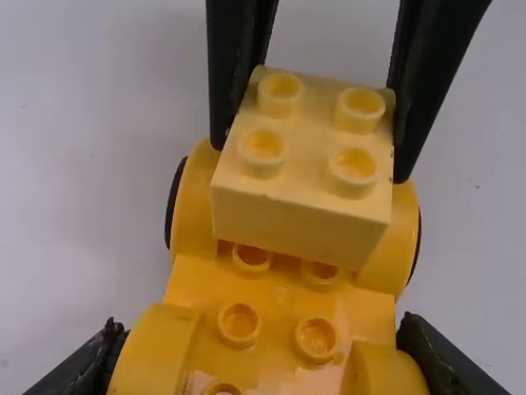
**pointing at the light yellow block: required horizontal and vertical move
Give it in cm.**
Right 1 cm / up 4 cm

